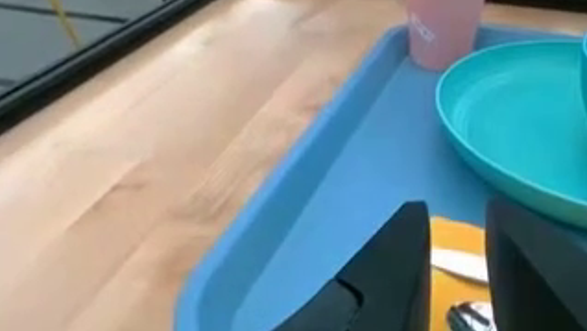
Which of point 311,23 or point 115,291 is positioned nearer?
point 115,291

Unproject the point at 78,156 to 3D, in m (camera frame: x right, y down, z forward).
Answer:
(-0.141, -0.007, 0.429)

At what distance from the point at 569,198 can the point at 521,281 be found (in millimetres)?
250

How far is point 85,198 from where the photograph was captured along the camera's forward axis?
38.7 cm

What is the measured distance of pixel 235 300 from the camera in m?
0.30

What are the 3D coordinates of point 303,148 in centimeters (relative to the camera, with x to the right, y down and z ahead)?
(0.8, -1.1, 37.3)

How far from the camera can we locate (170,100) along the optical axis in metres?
0.49

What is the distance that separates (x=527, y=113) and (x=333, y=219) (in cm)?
18.9

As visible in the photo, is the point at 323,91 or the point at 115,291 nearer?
the point at 115,291

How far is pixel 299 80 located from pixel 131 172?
0.17 meters

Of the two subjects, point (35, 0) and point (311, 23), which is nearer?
point (311, 23)

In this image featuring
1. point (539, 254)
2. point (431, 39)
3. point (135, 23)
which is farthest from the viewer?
point (135, 23)

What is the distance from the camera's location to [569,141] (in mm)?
403

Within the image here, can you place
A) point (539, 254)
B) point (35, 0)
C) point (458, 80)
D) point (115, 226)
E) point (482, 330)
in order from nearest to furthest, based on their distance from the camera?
point (539, 254)
point (482, 330)
point (115, 226)
point (458, 80)
point (35, 0)

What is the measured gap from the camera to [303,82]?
51.7cm

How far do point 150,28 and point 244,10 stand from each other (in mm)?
115

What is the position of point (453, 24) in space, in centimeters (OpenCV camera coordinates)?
(13.6, -12.0, 49.1)

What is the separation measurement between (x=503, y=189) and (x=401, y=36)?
0.24 metres

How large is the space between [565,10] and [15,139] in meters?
0.57

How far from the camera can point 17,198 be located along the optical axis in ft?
1.28

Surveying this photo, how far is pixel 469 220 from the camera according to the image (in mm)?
341

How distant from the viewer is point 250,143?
43.3 cm

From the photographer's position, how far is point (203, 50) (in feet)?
1.90
